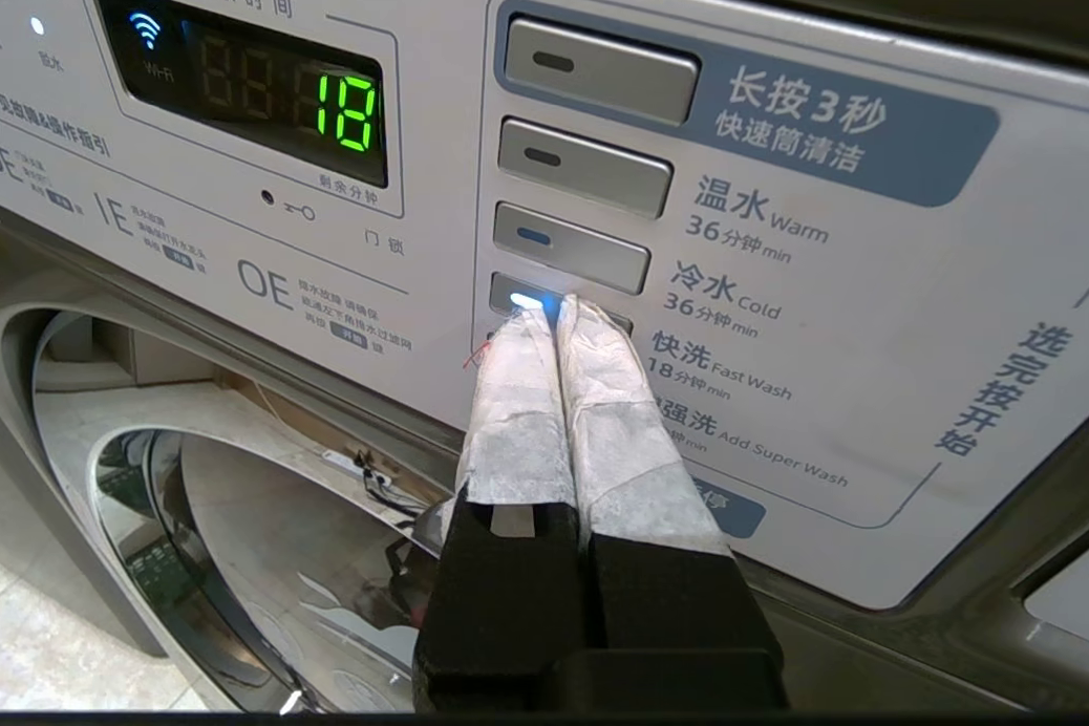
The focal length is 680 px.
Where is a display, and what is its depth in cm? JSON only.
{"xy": [259, 82], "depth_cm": 12.9}
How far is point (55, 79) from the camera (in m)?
0.16
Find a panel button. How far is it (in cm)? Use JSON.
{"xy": [623, 77], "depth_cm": 9.6}
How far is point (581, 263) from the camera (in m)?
0.12
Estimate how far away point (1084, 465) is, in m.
0.10
